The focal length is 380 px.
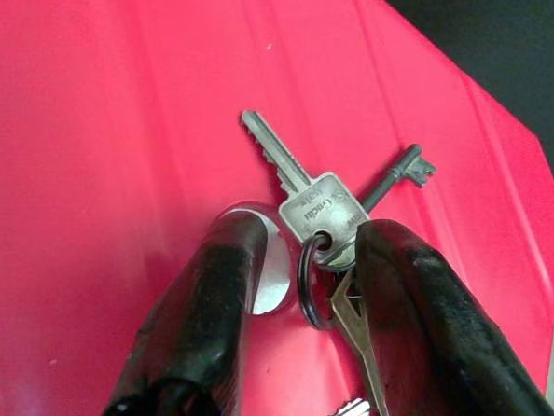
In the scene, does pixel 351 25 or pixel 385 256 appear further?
pixel 351 25

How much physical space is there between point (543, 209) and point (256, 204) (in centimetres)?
14.1

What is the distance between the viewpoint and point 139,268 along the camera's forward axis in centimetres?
10.1

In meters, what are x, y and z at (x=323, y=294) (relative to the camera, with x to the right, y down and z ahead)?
(0.014, 0.027, 0.116)

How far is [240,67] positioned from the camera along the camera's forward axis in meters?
0.130

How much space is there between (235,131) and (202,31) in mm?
37

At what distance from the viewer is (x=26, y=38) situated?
10.6 centimetres

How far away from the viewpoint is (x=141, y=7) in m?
0.121

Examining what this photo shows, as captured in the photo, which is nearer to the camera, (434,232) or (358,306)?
(358,306)

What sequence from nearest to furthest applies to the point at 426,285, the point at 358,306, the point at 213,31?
the point at 426,285, the point at 358,306, the point at 213,31

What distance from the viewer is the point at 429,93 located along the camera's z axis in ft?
0.532

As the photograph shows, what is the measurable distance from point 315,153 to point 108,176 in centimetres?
6.8

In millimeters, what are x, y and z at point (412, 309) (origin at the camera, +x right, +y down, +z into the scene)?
(23, 17, 64)

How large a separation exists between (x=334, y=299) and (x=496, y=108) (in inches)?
5.26

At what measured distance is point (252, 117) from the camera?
0.123 m

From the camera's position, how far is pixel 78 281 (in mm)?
94

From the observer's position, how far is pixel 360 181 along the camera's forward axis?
13.8cm

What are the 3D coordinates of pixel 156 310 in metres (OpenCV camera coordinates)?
(-0.020, 0.017, 0.063)

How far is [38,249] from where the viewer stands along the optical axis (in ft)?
0.305

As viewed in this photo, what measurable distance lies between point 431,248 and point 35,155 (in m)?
0.100

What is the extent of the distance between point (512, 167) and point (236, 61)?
134 mm

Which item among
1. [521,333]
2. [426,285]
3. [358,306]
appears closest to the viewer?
[426,285]

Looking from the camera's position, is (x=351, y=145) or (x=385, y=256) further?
(x=351, y=145)
